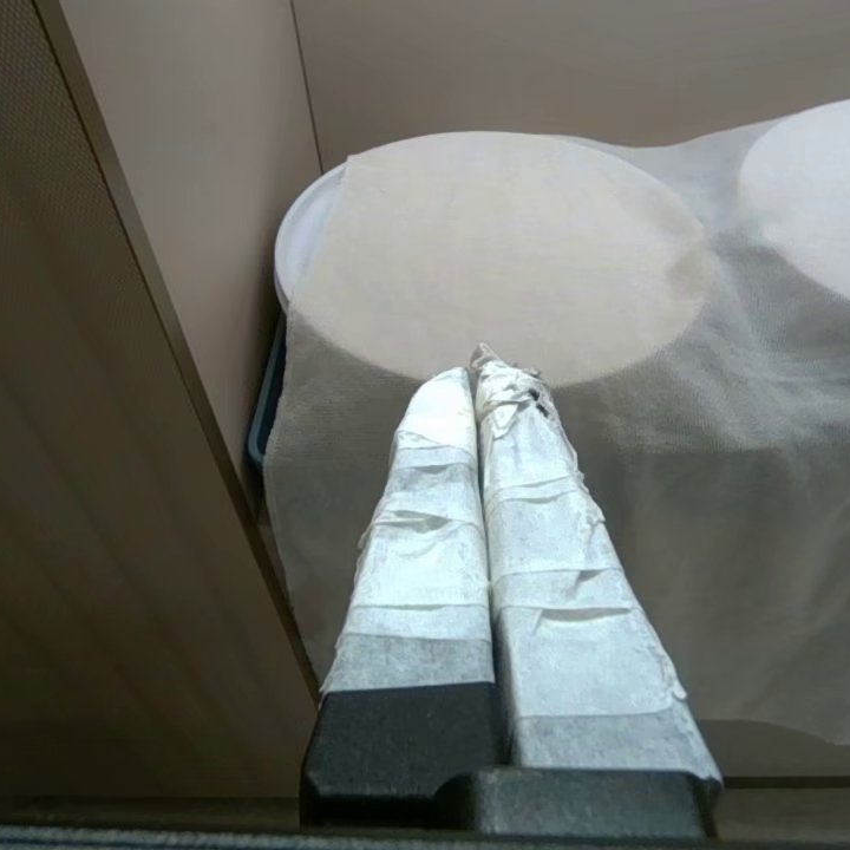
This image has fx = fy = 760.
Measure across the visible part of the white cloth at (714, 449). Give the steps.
True size ≈ 39.1 cm
Endpoints: (714, 135), (714, 721)
Size in pixels = 721 − 135 = 586 px
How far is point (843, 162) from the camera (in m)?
0.446
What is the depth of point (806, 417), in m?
0.360
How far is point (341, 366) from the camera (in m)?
0.365
